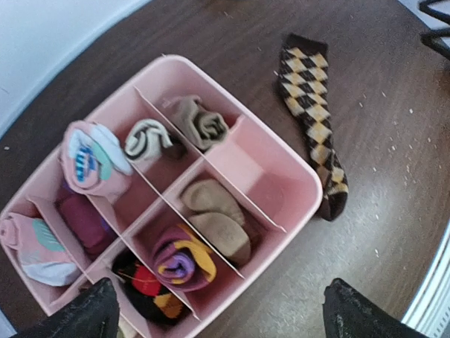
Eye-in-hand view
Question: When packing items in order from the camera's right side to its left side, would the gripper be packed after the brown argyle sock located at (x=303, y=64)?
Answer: yes

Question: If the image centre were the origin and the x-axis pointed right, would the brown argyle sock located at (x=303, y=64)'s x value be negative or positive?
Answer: positive

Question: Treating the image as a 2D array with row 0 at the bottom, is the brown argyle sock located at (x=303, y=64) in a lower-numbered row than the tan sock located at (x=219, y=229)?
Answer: no

